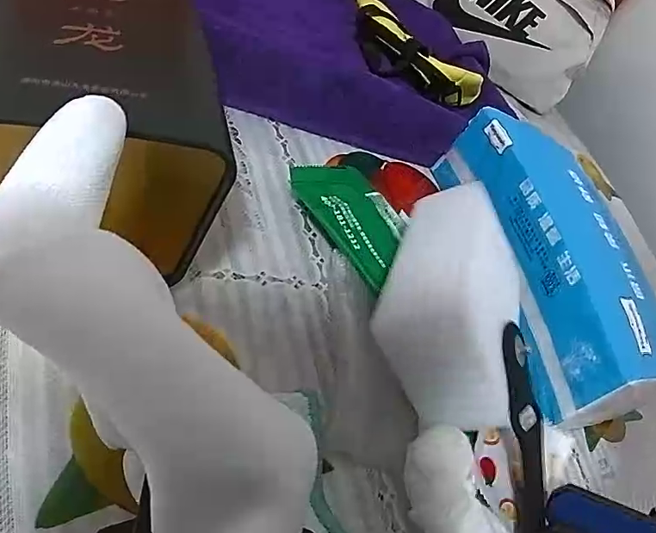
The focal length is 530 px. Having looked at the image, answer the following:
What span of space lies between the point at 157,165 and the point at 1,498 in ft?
0.29

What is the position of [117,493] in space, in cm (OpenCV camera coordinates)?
(-5.2, 5.7, 11.6)

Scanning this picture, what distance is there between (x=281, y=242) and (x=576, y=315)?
5.14 inches

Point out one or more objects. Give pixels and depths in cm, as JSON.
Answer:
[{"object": "dark tin", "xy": [81, 38], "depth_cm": 12.1}]

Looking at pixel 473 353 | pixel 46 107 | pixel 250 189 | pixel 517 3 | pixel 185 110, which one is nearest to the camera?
pixel 46 107

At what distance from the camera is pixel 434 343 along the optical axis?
16.1 cm

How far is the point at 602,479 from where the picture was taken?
22.8 cm

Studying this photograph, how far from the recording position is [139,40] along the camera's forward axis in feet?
0.43

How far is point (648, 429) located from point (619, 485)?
0.07 meters

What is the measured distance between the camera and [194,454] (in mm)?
68

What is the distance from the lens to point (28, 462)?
4.27 inches

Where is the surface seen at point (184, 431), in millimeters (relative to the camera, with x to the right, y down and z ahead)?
(-19, 23, 68)

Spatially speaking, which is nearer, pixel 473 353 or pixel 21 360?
pixel 21 360

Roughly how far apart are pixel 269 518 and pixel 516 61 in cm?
52.6

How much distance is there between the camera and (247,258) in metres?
0.19

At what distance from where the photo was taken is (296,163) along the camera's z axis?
0.786 ft

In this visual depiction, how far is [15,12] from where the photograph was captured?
0.385 feet

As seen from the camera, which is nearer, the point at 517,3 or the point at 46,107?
the point at 46,107
